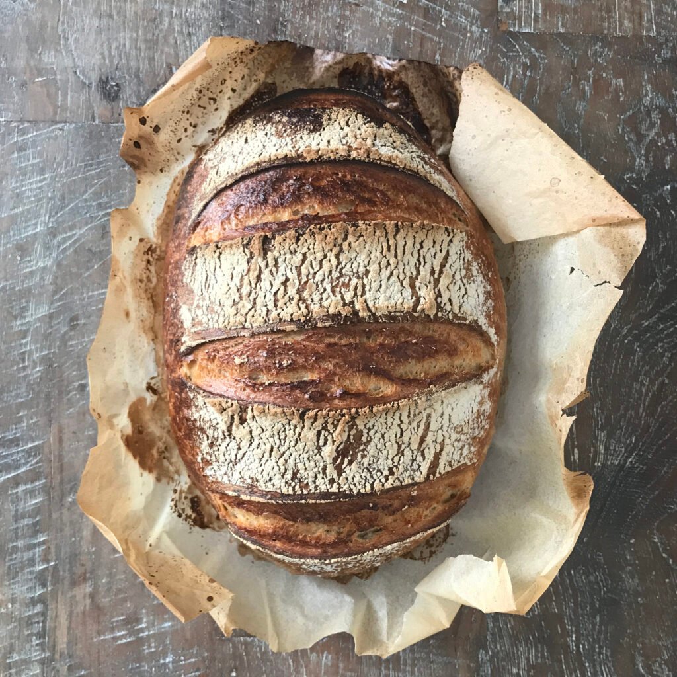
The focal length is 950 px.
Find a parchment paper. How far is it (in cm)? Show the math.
Position in the image: (533, 393)
Edge pixels: (244, 625), (490, 76)
Size in the image = √((490 − 244)² + (625 − 76)²) = 602 px
True size ≈ 35.1 cm
Depth = focal length × true size / size in the image = 950 × 35.1 / 602 = 55.4 cm
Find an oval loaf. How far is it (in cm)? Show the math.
Position in the image: (330, 333)
Edge pixels: (313, 92), (346, 573)
Size in the image = √((346 − 313)² + (573 − 92)²) = 482 px
True size ≈ 25.7 cm
Depth = focal length × true size / size in the image = 950 × 25.7 / 482 = 50.7 cm
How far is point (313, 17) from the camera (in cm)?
59.2
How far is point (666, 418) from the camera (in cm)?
59.5
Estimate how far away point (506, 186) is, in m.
0.54
